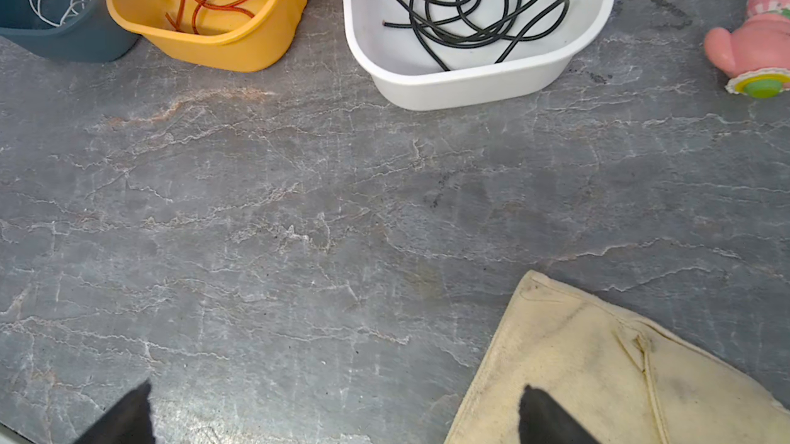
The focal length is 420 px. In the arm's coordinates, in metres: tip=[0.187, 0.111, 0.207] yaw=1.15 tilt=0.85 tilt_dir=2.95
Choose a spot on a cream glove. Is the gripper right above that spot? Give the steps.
Cream glove: pixel (638, 397)
Going straight down, the gripper lands at: (404, 363)
Gap right in the image ≈ 0.127 m
Gap up in the image ≈ -0.015 m
Image right, in the arm's axes = (cos(yaw), sin(yaw)) = (cos(1.15), sin(1.15)) = (0.408, 0.913)
Image up, in the arm's axes = (-sin(yaw), cos(yaw)) = (-0.913, 0.408)
Move = gap right × image right + gap up × image up = 0.127 × (0.408, 0.913) + (-0.015) × (-0.913, 0.408) = (0.066, 0.110) m
Target = tip + move = (0.187, 0.111) + (0.066, 0.110) = (0.253, 0.221) m
Distance to move = √(0.066² + 0.110²) = 0.128 m
Lined up (within 0.02 m)? 0.128 ≥ 0.02, so no
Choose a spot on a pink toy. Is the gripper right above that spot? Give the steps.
Pink toy: pixel (768, 44)
Going straight down, the gripper lands at: (404, 363)
Gap right in the image ≈ 0.225 m
Gap up in the image ≈ 0.164 m
Image right, in the arm's axes = (cos(yaw), sin(yaw)) = (cos(1.15), sin(1.15)) = (0.408, 0.913)
Image up, in the arm's axes = (-sin(yaw), cos(yaw)) = (-0.913, 0.408)
Move = gap right × image right + gap up × image up = 0.225 × (0.408, 0.913) + 0.164 × (-0.913, 0.408) = (-0.058, 0.272) m
Target = tip + move = (0.187, 0.111) + (-0.058, 0.272) = (0.129, 0.383) m
Distance to move = √((-0.058)² + 0.272²) = 0.278 m
Lined up (within 0.02 m)? 0.278 ≥ 0.02, so no
